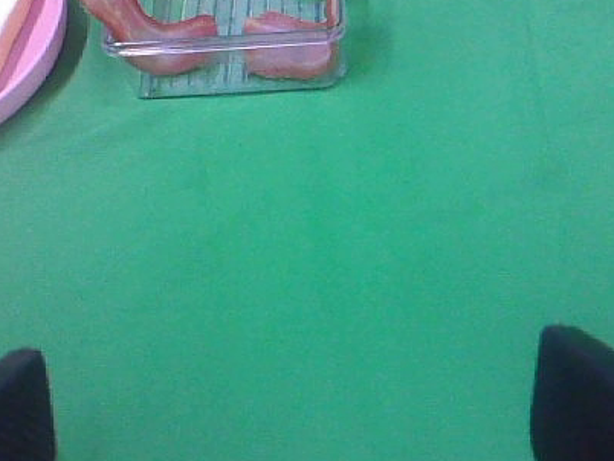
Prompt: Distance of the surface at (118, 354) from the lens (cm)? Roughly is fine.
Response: 36 cm.

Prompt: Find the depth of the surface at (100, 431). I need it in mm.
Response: About 340 mm.

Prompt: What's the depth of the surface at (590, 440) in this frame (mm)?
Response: 104 mm or so.

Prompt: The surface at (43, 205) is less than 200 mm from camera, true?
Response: No.

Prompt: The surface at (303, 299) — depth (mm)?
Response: I'd estimate 364 mm.

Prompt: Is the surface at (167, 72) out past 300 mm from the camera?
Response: Yes.

